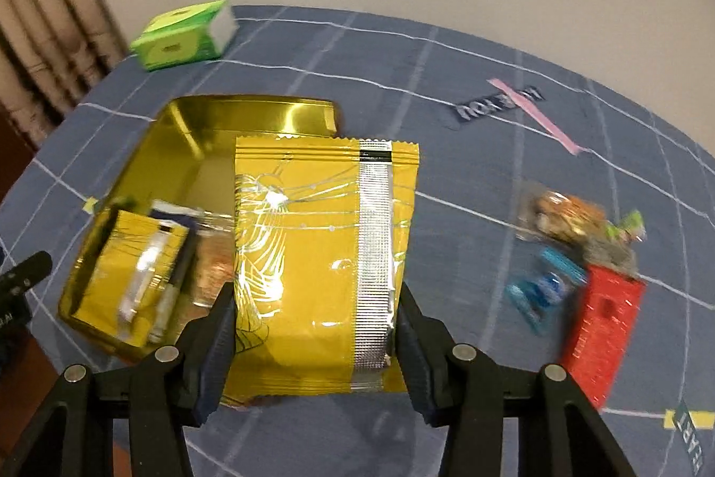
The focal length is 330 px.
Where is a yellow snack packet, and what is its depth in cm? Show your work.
Position in the image: (323, 212)
Opposite edges: (234, 267), (402, 274)
Size in pixels = √((402 − 234)² + (274 − 267)²) = 168 px
Actual size ≈ 5.7 cm
Depth = focal length × actual size / size in pixels = 330 × 5.7 / 168 = 11.2 cm
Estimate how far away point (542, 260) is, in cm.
21.1
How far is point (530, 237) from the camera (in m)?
0.221
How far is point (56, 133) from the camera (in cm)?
40.3
